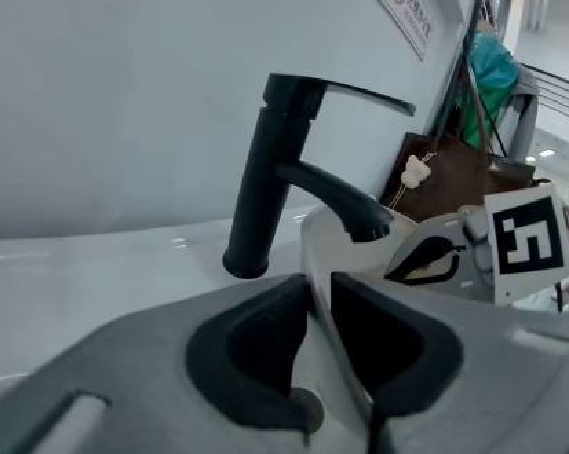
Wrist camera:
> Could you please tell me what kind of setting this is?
A white sink area indoors.
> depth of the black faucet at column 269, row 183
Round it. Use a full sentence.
The distance from the camera to the black faucet at column 269, row 183 is 14 cm.
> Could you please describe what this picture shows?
A gripper with dark fingertips is in front of a black faucet at a white sink, with a brown bag, some hanging items and a black-and-white square marker on the right.
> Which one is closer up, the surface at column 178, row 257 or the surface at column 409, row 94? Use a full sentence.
Of the two, the surface at column 178, row 257 and the surface at column 409, row 94, the one nearest the camera is the surface at column 178, row 257.
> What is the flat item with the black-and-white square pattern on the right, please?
It is a square marker tag, like those used for camera tracking.
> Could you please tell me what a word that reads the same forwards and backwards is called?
A palindrome.
